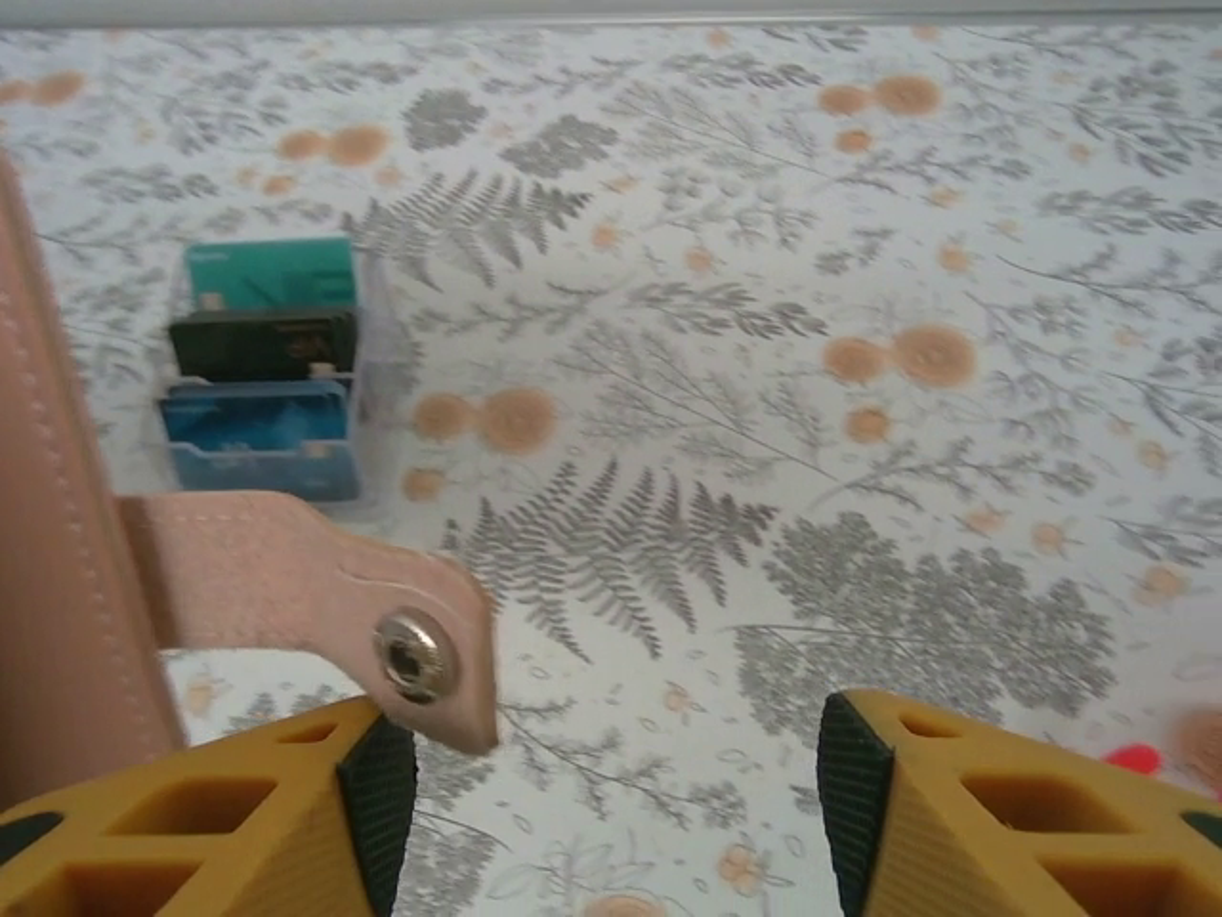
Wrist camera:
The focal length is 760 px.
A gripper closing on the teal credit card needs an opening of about 3.2 cm.
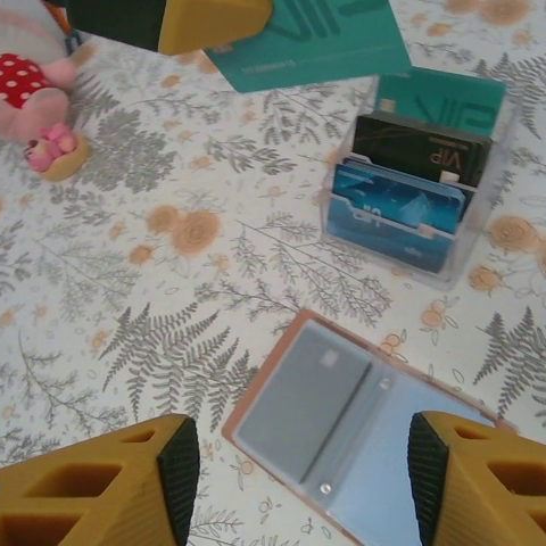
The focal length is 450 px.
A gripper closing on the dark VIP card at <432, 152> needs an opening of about 3.3 cm.
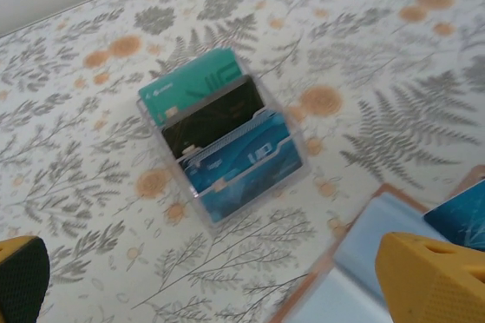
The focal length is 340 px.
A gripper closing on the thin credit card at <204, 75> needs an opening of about 3.4 cm.
